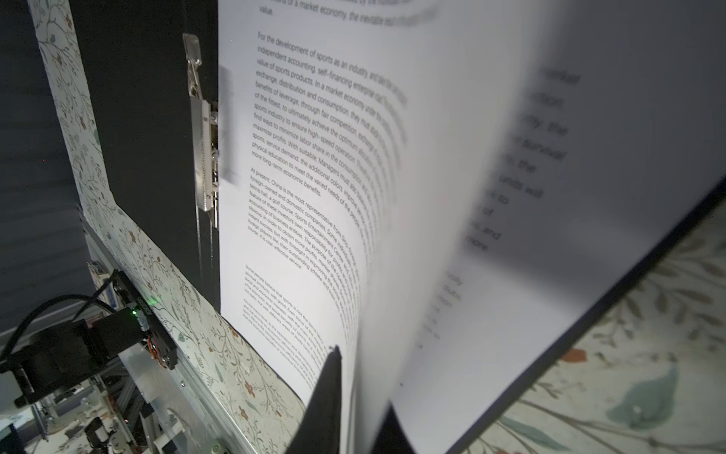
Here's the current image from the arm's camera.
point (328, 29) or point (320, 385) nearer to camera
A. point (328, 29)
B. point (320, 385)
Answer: B. point (320, 385)
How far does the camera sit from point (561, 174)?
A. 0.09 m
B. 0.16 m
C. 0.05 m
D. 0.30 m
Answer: A. 0.09 m
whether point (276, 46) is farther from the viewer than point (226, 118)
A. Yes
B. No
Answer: B. No
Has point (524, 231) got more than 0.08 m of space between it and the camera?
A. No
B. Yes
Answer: B. Yes
